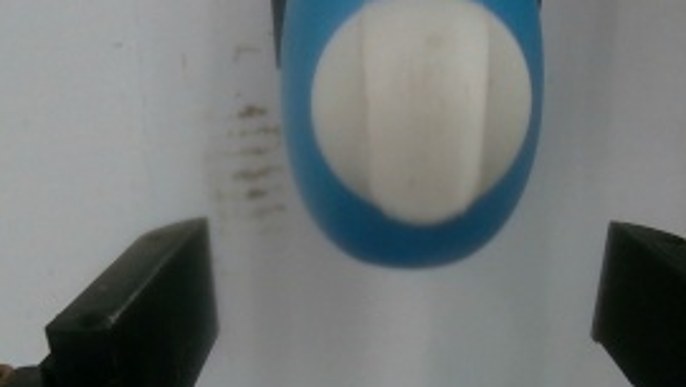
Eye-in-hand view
In this image, the depth of the surface at (634, 221) is roughly 29.4 cm.
Going straight from the surface at (360, 269) to the surface at (54, 261) covers 18.2 cm.
Comparing the surface at (629, 16) with the surface at (196, 292), the nearer to the camera is the surface at (196, 292).
The surface at (196, 292) and the surface at (634, 221) sit about 27.2 cm from each other.
From the lens, the surface at (120, 279) is about 7.9 cm away.
From the viewpoint of this photo, the surface at (436, 309) is 30.5 cm away.
The distance from the camera to the surface at (54, 261) is 32.6 cm.
